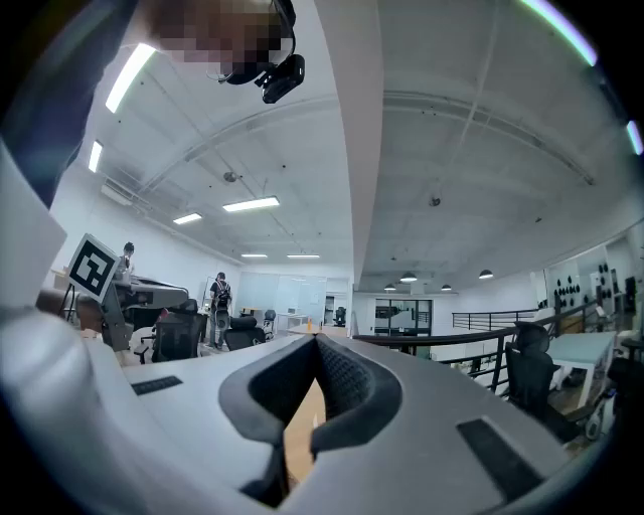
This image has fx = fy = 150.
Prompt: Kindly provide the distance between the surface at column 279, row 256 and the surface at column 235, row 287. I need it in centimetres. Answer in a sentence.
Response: The surface at column 279, row 256 and the surface at column 235, row 287 sit about 238.7 centimetres from each other.

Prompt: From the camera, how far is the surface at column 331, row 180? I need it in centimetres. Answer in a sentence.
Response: From the lens, the surface at column 331, row 180 is about 283.1 centimetres away.

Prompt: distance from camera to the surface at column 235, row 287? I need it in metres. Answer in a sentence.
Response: Measured from the camera, the surface at column 235, row 287 is 6.163 metres away.

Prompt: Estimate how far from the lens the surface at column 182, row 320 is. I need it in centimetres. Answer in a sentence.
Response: From the viewpoint of this photo, the surface at column 182, row 320 is 119.2 centimetres away.

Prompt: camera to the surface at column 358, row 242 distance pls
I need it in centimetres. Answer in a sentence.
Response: The distance between the lens and the surface at column 358, row 242 is 212.5 centimetres.

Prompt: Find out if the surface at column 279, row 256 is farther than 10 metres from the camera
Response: no

